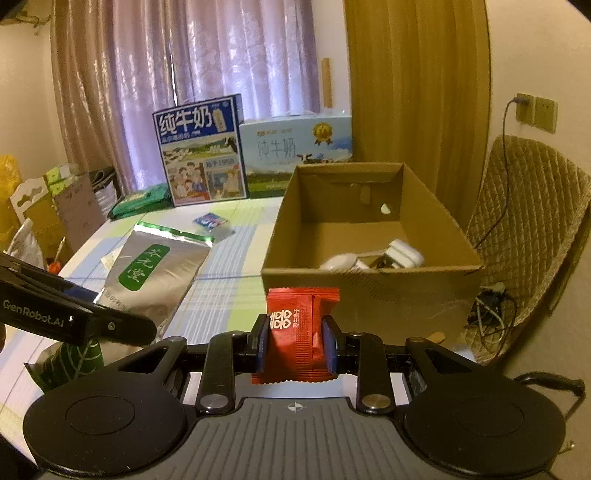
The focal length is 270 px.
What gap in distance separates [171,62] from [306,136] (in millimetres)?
1255

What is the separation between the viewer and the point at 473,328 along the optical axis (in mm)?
662

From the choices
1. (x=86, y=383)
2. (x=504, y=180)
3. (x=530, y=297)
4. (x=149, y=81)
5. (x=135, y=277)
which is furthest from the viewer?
(x=149, y=81)

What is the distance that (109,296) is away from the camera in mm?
166

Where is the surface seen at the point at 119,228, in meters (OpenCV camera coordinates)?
(-0.487, -0.074, 0.659)

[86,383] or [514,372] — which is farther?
[514,372]

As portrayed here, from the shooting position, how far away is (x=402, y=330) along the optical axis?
0.876 feet

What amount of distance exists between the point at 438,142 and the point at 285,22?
1.100 m

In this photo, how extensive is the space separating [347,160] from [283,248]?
1.340 ft

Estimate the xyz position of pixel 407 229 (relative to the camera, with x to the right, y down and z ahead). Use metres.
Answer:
(0.217, -0.050, 0.501)

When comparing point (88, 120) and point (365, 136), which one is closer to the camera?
point (365, 136)

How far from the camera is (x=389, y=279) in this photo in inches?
9.10

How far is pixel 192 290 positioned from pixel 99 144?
1747mm

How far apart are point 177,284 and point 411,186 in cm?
41.1

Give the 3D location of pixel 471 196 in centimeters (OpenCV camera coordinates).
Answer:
(65.8, -22.0, 86.1)

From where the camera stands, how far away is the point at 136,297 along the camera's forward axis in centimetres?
17.4

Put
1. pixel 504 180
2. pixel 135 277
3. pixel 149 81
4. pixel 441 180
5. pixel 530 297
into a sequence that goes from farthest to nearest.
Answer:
pixel 149 81 → pixel 441 180 → pixel 504 180 → pixel 530 297 → pixel 135 277

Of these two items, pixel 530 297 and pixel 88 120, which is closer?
pixel 530 297

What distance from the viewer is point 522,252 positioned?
1.843 feet

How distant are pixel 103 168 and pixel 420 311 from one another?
6.269ft

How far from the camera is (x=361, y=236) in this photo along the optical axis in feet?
1.725

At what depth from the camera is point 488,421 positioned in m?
0.042

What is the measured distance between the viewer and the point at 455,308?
24.3 cm
